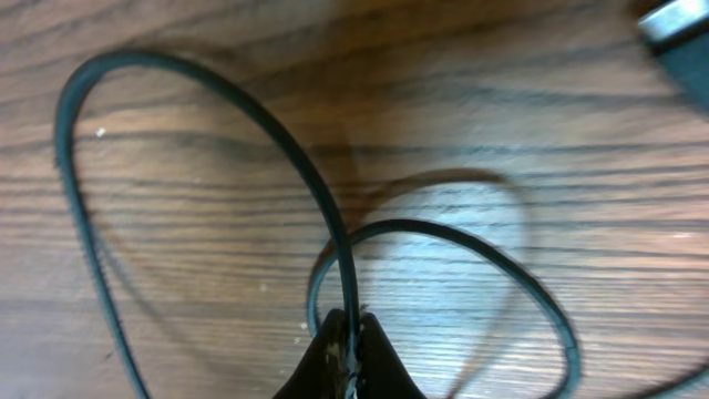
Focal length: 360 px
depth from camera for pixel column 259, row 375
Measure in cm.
15.9cm or so.
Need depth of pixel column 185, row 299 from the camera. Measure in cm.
About 13.2cm from the camera.
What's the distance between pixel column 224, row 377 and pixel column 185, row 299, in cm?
Approximately 5.7cm.
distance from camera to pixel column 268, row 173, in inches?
That's 3.6in.
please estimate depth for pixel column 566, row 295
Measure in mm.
Estimated at 102mm.
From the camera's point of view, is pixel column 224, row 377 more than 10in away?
No.
